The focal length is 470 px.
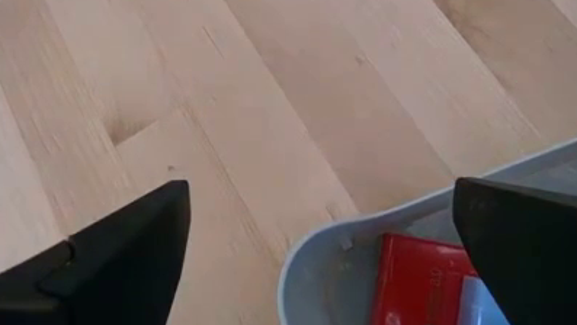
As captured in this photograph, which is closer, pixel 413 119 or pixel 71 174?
pixel 413 119

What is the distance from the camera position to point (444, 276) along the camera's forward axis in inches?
7.45

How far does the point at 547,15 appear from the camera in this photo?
235 mm

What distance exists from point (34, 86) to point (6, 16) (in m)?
0.055

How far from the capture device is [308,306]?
0.572 ft

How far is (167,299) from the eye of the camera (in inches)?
3.70

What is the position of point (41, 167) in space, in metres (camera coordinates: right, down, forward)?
(-0.139, 0.003, 0.265)

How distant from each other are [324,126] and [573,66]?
0.413ft

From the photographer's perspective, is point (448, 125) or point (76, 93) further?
point (76, 93)

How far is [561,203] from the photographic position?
7.9 cm

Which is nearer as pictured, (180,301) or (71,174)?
(180,301)

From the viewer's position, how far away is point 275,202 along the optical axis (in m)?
0.241

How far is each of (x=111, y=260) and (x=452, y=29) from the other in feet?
0.726

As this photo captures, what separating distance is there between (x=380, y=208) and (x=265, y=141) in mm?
67

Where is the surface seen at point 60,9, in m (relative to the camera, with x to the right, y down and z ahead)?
(-0.141, -0.094, 0.281)

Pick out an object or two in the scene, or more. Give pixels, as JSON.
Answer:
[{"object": "grey tray", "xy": [320, 261]}]

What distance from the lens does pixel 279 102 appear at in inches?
9.82

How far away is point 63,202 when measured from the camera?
259 mm
